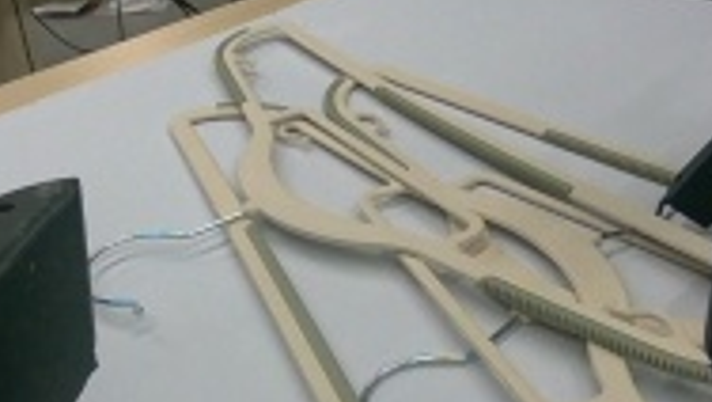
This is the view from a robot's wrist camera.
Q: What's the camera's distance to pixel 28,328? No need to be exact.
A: 83 millimetres
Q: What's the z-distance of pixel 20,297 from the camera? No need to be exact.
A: 81 millimetres
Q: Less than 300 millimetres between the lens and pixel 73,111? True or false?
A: false
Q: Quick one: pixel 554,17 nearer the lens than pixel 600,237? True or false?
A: false
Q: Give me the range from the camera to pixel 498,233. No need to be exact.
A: 359 millimetres
